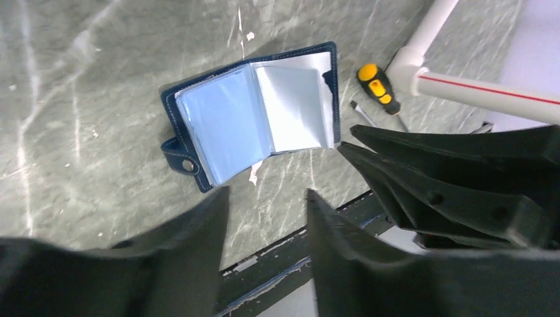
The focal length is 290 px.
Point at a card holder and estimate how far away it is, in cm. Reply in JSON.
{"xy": [253, 111], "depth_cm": 25.8}
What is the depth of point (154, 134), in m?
0.228
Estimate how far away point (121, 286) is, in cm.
5.0
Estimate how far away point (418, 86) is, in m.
0.330
